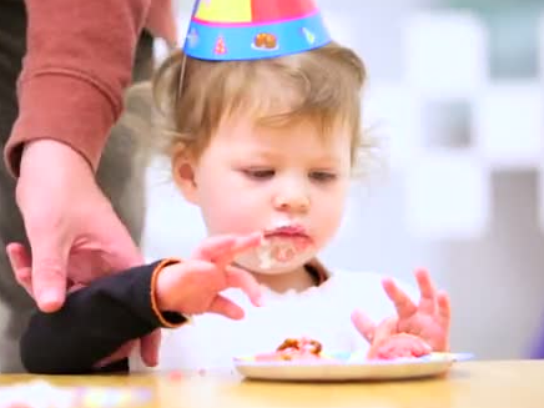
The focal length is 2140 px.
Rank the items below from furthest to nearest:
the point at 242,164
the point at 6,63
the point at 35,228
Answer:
the point at 6,63 → the point at 242,164 → the point at 35,228

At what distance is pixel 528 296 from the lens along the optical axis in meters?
4.68

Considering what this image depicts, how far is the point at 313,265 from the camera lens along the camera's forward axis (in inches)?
94.2

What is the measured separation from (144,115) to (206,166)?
1.14ft

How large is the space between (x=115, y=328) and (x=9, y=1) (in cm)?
82

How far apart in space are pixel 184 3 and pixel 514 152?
30.6 inches

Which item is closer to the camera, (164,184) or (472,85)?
(164,184)

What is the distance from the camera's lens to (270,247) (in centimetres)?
222

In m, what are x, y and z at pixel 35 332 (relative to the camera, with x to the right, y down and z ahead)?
(-0.23, 0.12, 2.04)

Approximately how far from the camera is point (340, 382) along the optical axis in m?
1.65

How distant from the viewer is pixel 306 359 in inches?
67.5

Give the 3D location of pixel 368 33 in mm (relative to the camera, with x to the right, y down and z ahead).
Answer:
(206, -364, 4552)

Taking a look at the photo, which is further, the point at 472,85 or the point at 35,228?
the point at 472,85

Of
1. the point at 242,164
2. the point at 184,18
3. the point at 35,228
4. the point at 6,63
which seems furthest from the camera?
the point at 184,18

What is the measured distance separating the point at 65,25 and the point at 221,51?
24cm

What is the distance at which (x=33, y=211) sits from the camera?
73.0 inches

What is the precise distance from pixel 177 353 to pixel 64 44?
0.47 metres

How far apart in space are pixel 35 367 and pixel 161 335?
0.23 meters

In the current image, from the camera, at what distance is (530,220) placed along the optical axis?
15.2 feet

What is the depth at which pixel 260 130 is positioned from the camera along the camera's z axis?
222cm

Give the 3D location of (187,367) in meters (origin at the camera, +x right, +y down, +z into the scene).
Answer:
(-0.09, 0.18, 2.34)

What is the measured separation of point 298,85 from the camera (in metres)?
2.24
